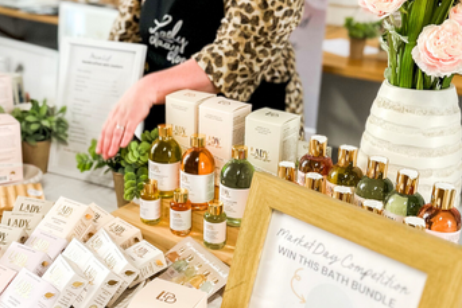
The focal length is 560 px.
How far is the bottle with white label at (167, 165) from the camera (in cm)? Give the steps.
Opposite edges: (169, 124), (162, 198)
Real span ≈ 14.4 cm
Apparent span = sqrt((169 - 162)^2 + (198 - 124)^2) = 74 px
Distance from the camera = focal length * real span / apparent span = 560 * 14.4 / 74 = 109.0 cm
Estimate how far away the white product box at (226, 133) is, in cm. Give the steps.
Opposite edges: (235, 100), (216, 185)
Real span ≈ 17.0 cm
Apparent span = sqrt((235 - 216)^2 + (185 - 100)^2) = 87 px
Distance from the camera = focal length * real span / apparent span = 560 * 17.0 / 87 = 109.4 cm
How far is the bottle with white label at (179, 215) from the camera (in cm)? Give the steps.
Opposite edges: (180, 188), (180, 236)
Real span ≈ 8.9 cm
Apparent span = 236 - 188 = 48 px
Distance from the camera = focal length * real span / apparent span = 560 * 8.9 / 48 = 103.8 cm
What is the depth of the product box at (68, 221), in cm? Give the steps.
Opposite edges: (47, 212), (91, 227)
Real span ≈ 8.2 cm
Apparent span = sqrt((91 - 47)^2 + (227 - 212)^2) = 46 px
Distance from the camera = focal length * real span / apparent span = 560 * 8.2 / 46 = 99.8 cm
